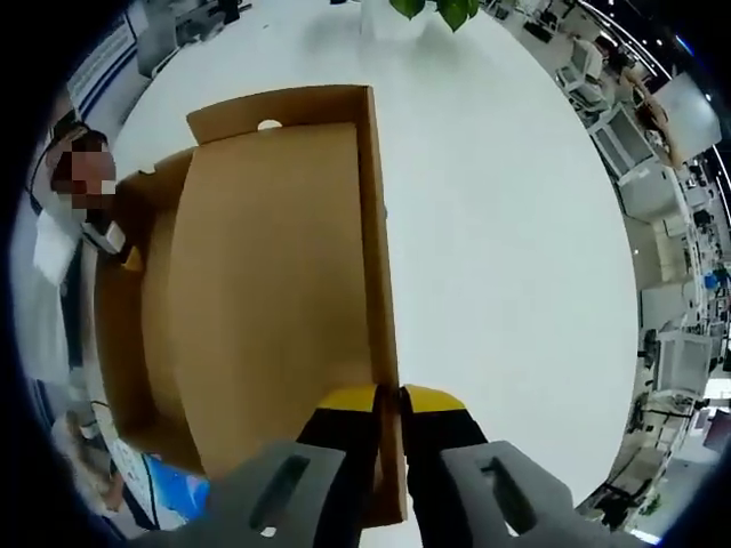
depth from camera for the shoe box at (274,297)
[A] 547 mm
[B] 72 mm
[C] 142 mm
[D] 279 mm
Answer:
C
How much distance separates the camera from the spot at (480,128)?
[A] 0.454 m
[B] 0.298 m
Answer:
B
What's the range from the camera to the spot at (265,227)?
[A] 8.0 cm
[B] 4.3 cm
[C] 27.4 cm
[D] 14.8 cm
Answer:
D
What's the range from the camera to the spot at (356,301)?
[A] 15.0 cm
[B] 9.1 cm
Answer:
A
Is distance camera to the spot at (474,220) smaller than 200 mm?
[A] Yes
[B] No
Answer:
B
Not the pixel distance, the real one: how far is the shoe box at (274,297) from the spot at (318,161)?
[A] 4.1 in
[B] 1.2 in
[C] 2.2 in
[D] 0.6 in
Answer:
A
